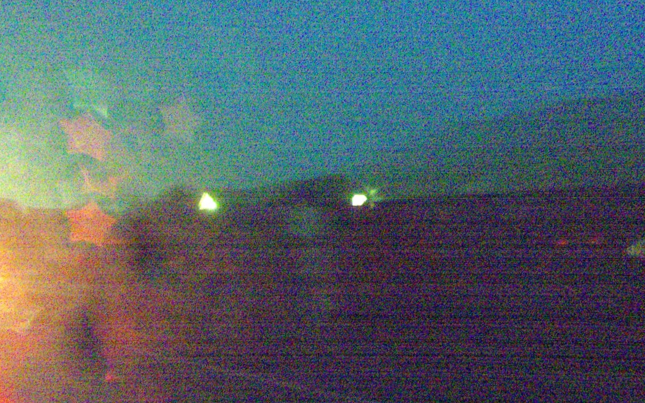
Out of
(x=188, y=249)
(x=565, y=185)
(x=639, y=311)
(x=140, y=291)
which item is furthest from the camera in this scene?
(x=140, y=291)

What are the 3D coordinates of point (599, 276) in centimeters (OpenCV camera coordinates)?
(304, 80, 600)

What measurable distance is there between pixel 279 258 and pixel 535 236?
14.8ft

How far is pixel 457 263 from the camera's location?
7262 millimetres

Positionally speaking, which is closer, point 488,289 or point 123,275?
point 488,289

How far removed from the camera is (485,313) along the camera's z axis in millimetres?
6919

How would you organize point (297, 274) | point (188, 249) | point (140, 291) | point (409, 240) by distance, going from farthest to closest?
1. point (140, 291)
2. point (188, 249)
3. point (297, 274)
4. point (409, 240)

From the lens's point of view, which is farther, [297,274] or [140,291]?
[140,291]

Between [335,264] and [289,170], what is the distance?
176cm

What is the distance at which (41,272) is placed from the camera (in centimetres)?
1738

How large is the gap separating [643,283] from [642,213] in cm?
71

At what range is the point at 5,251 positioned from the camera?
18206 mm

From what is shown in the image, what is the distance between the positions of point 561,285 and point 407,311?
5.87 ft

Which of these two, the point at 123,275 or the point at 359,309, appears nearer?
the point at 359,309

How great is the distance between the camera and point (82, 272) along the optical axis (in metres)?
15.3

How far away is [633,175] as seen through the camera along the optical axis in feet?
19.2

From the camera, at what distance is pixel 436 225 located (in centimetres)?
752

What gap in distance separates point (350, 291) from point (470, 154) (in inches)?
108

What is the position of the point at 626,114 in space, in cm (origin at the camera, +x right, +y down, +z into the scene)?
(323, -89, 588)

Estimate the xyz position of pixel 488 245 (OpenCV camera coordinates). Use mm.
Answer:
(2105, 545, 6983)

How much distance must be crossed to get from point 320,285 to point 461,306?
2577mm

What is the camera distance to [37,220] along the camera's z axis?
1878 cm

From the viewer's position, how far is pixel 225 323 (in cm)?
1033
